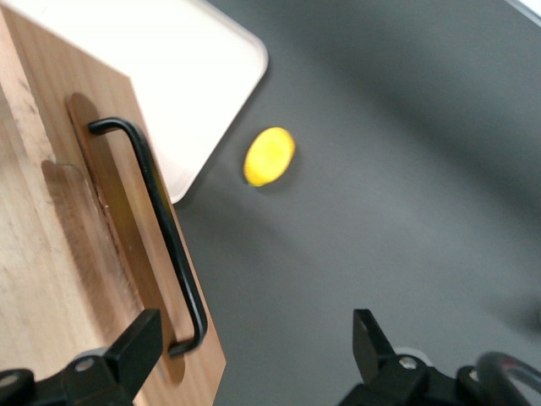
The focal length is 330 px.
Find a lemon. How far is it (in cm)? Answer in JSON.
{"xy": [271, 151], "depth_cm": 42.8}
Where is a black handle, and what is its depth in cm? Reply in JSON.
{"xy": [100, 127], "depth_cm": 16.9}
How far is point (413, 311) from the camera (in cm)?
48.2
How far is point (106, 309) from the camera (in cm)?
14.9
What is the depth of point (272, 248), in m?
0.481
